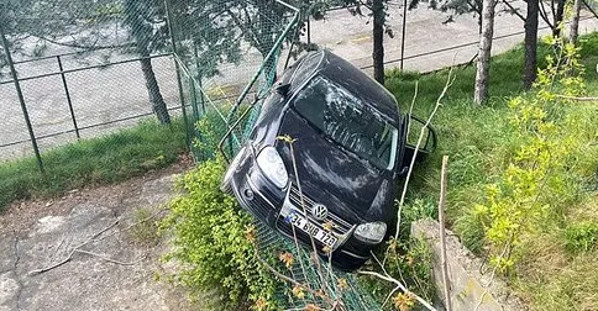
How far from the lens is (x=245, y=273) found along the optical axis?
4572 mm

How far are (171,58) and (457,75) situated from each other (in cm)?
540

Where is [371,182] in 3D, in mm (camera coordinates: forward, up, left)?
(4307, -206, -561)

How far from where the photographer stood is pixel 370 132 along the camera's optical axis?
472cm

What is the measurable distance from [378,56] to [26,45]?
17.7 feet

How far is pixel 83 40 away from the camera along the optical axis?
24.7 ft

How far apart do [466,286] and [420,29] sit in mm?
13872

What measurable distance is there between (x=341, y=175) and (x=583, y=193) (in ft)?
5.53

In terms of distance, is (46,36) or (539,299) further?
(46,36)

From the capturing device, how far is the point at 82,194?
6.84 m

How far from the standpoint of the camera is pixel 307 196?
4.06 meters

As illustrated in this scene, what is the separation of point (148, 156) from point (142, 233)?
1.74 meters

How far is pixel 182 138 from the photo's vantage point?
7727 mm

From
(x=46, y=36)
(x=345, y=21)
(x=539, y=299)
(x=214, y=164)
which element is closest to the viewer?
(x=539, y=299)

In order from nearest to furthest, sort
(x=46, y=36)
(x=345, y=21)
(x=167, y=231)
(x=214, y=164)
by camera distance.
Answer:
1. (x=214, y=164)
2. (x=167, y=231)
3. (x=46, y=36)
4. (x=345, y=21)

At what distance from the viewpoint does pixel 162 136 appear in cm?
778

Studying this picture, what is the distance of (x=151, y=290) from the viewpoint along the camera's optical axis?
5227 millimetres

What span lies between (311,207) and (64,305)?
267 cm

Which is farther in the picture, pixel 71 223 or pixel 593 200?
pixel 71 223

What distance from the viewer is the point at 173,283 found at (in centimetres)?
514

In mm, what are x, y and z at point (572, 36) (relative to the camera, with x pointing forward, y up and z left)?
(6514, 1410, -3236)

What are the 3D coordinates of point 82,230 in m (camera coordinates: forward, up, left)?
(6.13, -0.82, 2.37)

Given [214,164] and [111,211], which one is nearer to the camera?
[214,164]
